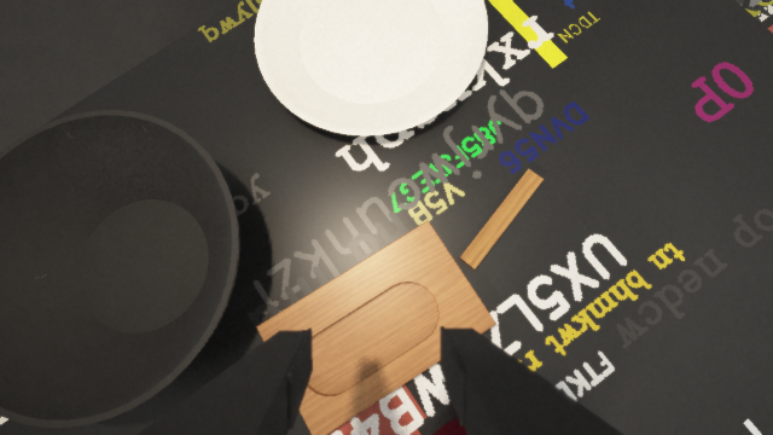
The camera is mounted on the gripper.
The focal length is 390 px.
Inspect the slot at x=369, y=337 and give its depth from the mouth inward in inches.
Approx. 0.2 in

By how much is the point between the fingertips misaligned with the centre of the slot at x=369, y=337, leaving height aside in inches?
Approx. 0.5 in

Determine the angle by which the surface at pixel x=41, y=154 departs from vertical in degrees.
Approx. 29°

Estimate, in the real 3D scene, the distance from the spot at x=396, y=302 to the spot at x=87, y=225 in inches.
Approx. 7.9 in

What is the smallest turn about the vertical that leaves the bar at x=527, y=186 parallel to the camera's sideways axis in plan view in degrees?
Approx. 51°

